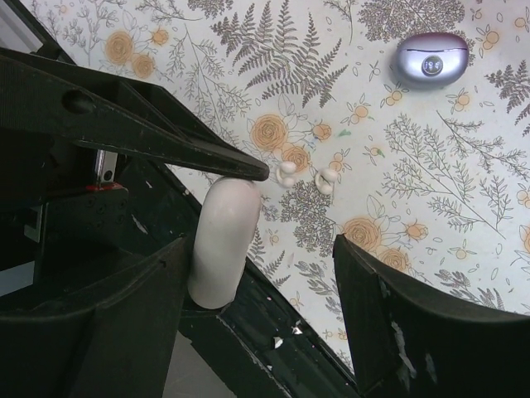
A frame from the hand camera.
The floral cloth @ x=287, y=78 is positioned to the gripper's right.
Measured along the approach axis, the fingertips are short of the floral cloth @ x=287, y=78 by 24 cm.
